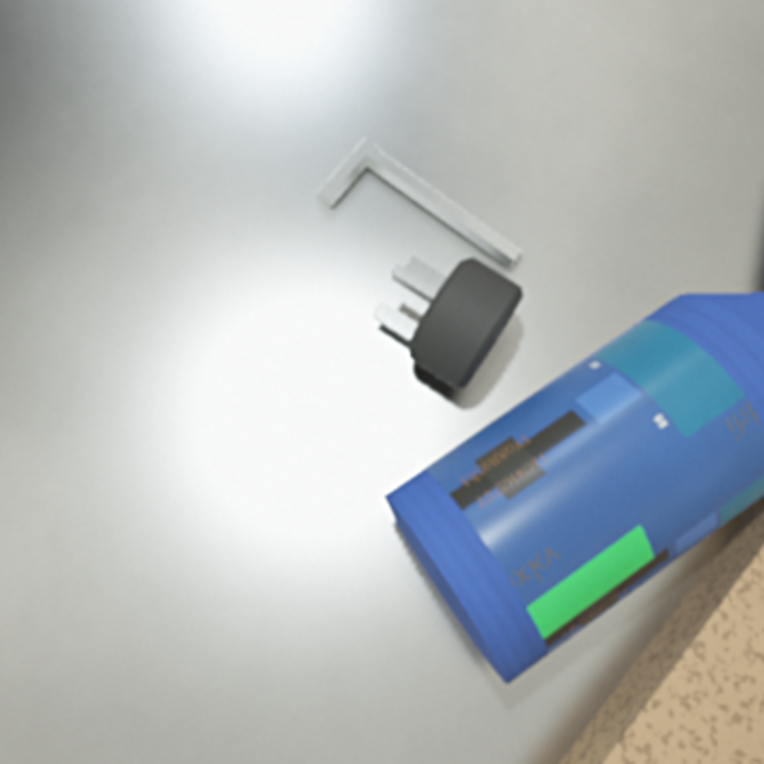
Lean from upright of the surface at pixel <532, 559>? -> 79 deg
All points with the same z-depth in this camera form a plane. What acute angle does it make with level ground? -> 12 deg
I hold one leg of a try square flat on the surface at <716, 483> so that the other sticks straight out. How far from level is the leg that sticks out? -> 54 deg
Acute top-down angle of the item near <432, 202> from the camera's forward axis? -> 54 deg
